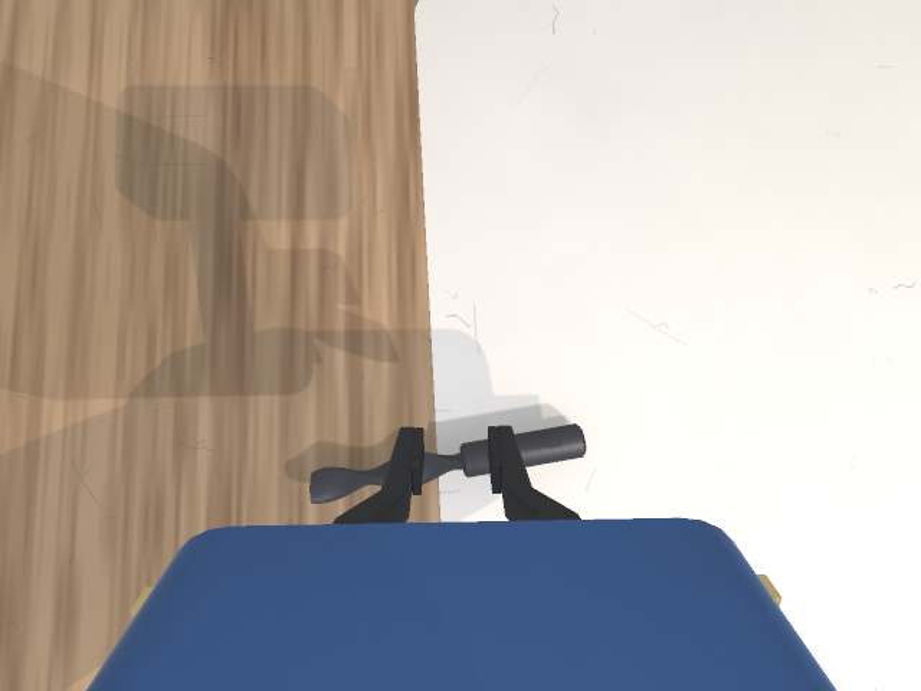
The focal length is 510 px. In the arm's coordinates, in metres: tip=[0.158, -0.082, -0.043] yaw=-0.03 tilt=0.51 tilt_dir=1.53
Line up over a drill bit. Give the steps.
Drill bit: at (469, 459)
Going straight down, the gripper lands at: (455, 433)
Error right in the picture ≈ 0.004 m
Error up in the picture ≈ -0.008 m
Picture right, in the arm's axes = (cos(yaw), sin(yaw)) = (cos(-0.03), sin(-0.03)) = (1.000, -0.030)
Picture up, in the arm's axes = (-sin(yaw), cos(yaw)) = (0.030, 1.000)
Move = error right × picture right + error up × picture up = 0.004 × (1.000, -0.030) + (-0.008) × (0.030, 1.000) = (0.004, -0.008) m
Goal = tip + move = (0.158, -0.082) + (0.004, -0.008) = (0.162, -0.090) m
Distance to move = √(0.004² + (-0.008)²) = 0.009 m
Lined up already (within 0.02 m)? 0.009 < 0.02, so yes
